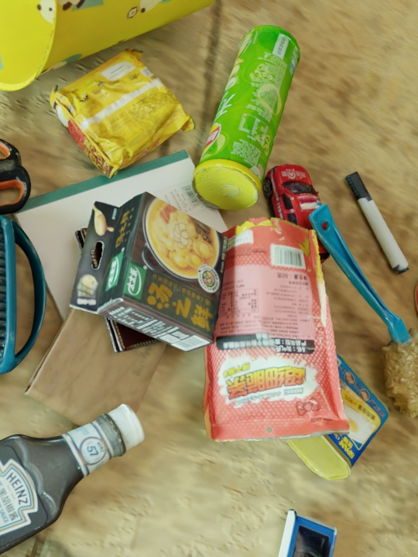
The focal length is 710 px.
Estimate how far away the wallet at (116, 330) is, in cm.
66.7
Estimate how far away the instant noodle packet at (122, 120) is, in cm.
73.2
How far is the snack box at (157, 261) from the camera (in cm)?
64.3
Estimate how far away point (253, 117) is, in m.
0.73
